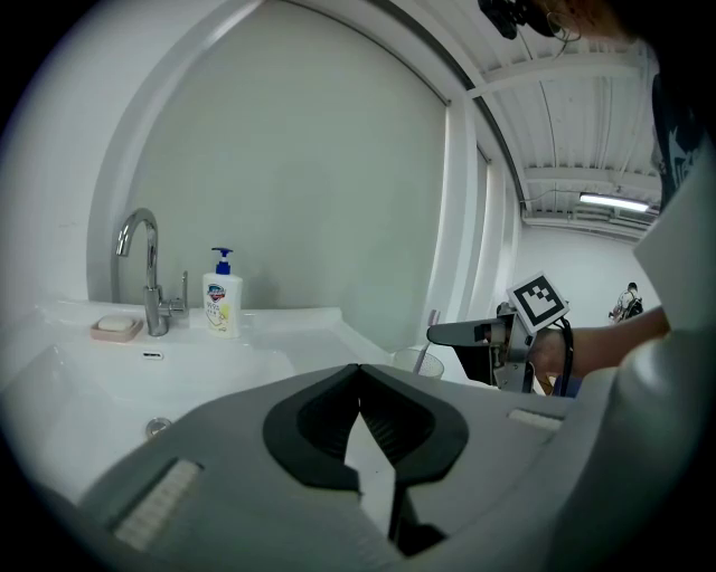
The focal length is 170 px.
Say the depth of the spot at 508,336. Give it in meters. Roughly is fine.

0.19

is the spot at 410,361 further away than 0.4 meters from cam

Nope

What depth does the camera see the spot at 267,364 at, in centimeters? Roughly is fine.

34

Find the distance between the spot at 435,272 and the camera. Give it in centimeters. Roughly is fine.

110

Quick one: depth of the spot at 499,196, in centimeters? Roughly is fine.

155

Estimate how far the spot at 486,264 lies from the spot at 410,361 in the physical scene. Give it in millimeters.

2045

